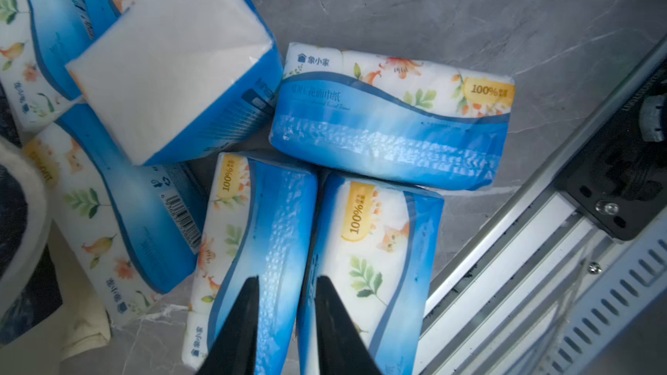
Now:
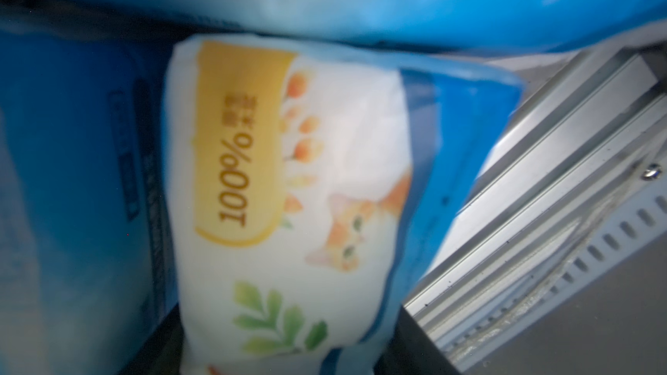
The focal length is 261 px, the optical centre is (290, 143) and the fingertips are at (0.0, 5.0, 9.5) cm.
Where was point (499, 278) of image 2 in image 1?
[510, 348]
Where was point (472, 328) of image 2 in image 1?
out of view
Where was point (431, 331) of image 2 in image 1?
out of view
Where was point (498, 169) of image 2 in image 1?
[489, 256]
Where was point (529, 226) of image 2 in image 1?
[522, 303]
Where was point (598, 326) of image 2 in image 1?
out of view
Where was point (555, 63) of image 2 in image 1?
[506, 194]
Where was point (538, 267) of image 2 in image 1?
[538, 343]
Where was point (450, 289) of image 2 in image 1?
[472, 355]
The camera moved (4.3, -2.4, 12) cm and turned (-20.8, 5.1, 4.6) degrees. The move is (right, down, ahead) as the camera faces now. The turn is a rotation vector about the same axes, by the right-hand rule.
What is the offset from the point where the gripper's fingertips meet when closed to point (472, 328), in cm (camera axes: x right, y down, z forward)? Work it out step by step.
In image 1: out of view, so can't triangulate
Depth ≈ 19.2 cm
Right of the camera ≈ 13.5 cm
Down from the camera ≈ 12.8 cm
Offset = (right, down, depth) - fingertips = (13.5, 12.8, 19.2) - (0.0, 5.0, 9.5) = (13.5, 7.8, 9.7) cm
Between the fingers? no
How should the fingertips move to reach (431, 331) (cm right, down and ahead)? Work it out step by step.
In image 1: out of view, so can't triangulate
Depth ≈ 19.2 cm
Right of the camera ≈ 10.4 cm
Down from the camera ≈ 12.9 cm
Offset = (right, down, depth) - fingertips = (10.4, 12.9, 19.2) - (0.0, 5.0, 9.5) = (10.4, 7.9, 9.7) cm
Between the fingers? no
